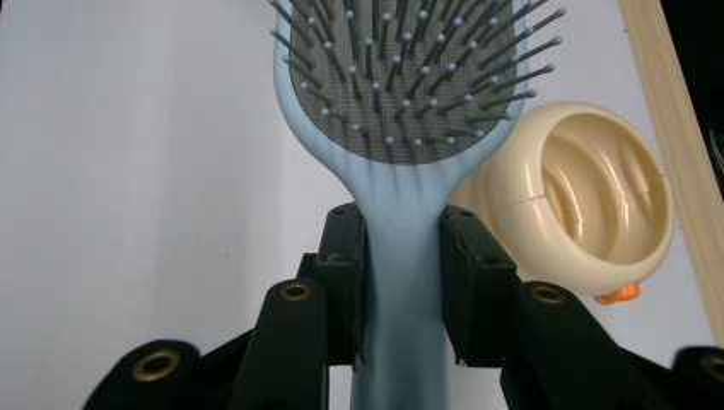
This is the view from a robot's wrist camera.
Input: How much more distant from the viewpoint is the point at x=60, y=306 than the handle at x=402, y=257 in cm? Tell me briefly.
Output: 12.0cm behind.
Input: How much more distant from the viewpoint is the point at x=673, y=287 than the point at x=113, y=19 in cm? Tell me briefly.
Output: 5.7cm behind.
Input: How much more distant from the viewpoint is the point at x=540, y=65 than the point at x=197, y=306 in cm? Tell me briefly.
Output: 11.3cm behind.
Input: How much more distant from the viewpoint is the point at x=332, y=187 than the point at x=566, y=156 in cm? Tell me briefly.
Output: 3.3cm behind.
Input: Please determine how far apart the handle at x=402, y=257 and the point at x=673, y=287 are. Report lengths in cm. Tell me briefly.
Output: Straight line: 33.6cm.
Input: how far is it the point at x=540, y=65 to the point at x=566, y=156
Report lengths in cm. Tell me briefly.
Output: It comes to 14.8cm.
